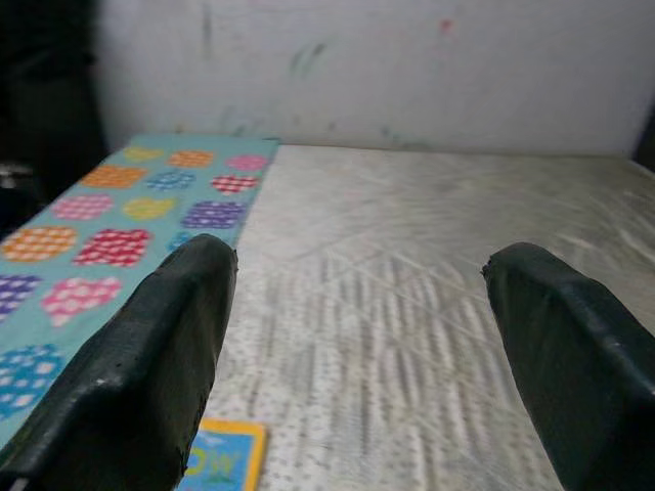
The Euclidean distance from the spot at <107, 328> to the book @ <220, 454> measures 502 millimeters.
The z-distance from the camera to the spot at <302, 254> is 869 millimeters.
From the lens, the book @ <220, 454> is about 496 millimeters away.
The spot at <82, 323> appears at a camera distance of 668 millimeters.
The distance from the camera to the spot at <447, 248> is 910 millimeters.
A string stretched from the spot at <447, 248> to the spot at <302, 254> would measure 318 millimeters.
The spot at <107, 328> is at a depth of 63 millimeters.
